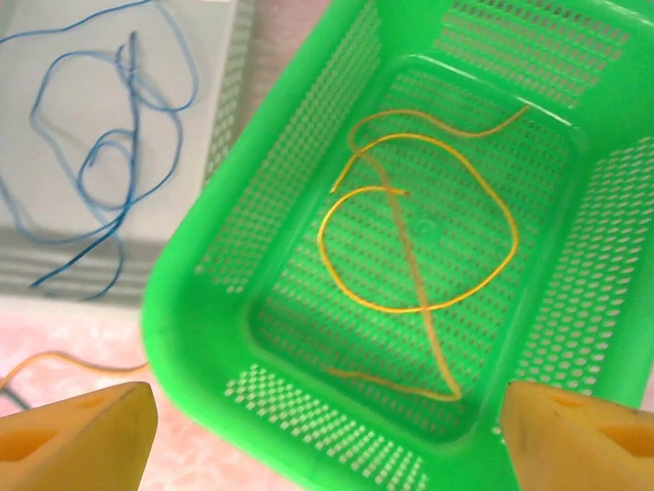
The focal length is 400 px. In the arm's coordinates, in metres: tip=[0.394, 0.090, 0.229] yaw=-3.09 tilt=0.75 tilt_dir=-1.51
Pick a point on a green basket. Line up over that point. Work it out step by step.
Green basket: pixel (204, 338)
Spot straight below the gripper: (331, 383)
Offset right in the picture ~ -0.079 m
Offset up in the picture ~ 0.029 m
Picture right, in the arm's axes = (cos(yaw), sin(yaw)) = (cos(-3.09), sin(-3.09)) = (-0.999, -0.052)
Picture up, in the arm's axes = (-sin(yaw), cos(yaw)) = (0.052, -0.999)
Move = offset right * picture right + offset up * picture up = -0.079 * (-0.999, -0.052) + 0.029 * (0.052, -0.999) = (0.080, -0.025) m
New position = tip + move = (0.394, 0.090) + (0.080, -0.025) = (0.474, 0.065) m
Length of the move = sqrt(0.080**2 + (-0.025)**2) = 0.084 m
Lined up to begin with (within 0.02 m)? 0.084 >= 0.02, so no
